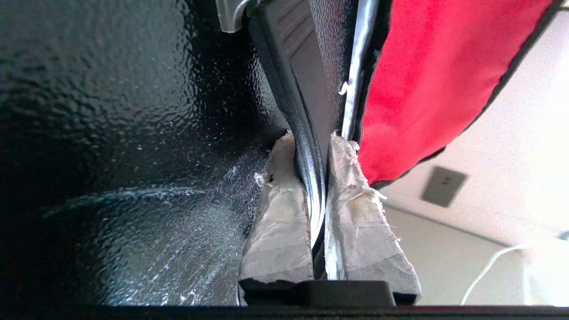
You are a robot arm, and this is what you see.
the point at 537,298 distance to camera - 86 centimetres.
